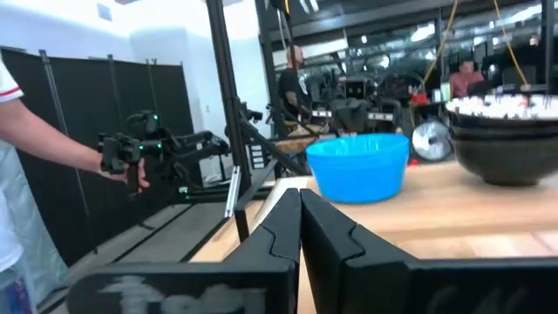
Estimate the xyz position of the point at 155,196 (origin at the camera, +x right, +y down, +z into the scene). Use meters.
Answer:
(-1.500, 0.490, 3.475)

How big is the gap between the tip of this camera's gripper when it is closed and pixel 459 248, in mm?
193

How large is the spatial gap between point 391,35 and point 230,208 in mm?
4184

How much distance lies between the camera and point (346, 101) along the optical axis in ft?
1.928

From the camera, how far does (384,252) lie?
61mm

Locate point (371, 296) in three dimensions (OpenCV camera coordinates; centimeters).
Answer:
(1.6, 2.4, 4.9)

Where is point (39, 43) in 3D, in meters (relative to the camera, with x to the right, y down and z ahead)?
(-2.205, -1.052, 2.600)

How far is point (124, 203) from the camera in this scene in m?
3.026

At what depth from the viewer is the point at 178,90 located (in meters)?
3.786

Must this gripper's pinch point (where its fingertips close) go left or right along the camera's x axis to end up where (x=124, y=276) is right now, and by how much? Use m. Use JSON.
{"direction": "left", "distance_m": 0.029}

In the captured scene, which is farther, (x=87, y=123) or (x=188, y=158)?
(x=87, y=123)

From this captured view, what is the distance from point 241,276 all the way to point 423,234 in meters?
0.257

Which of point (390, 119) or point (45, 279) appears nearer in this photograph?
point (390, 119)

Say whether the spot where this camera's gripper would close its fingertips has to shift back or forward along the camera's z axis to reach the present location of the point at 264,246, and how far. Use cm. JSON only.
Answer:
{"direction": "back", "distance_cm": 4.5}

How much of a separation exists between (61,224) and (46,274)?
0.431 meters

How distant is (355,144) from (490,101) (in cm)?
17.2

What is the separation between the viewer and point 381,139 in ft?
1.233

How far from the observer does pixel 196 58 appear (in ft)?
12.198

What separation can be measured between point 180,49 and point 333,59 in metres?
2.130

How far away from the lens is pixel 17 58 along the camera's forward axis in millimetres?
2145

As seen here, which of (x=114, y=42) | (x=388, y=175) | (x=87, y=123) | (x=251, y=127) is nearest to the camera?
(x=388, y=175)

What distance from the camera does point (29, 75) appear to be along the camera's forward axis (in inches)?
86.87

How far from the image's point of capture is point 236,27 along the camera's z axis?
11.078 ft

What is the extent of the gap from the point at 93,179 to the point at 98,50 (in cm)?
155.7

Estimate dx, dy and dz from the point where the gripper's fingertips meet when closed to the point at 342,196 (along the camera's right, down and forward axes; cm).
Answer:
(6.3, 2.7, 21.2)

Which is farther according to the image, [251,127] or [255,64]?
[255,64]

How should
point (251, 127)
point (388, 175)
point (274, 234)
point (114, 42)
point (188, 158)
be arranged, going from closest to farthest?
point (274, 234) < point (388, 175) < point (251, 127) < point (188, 158) < point (114, 42)
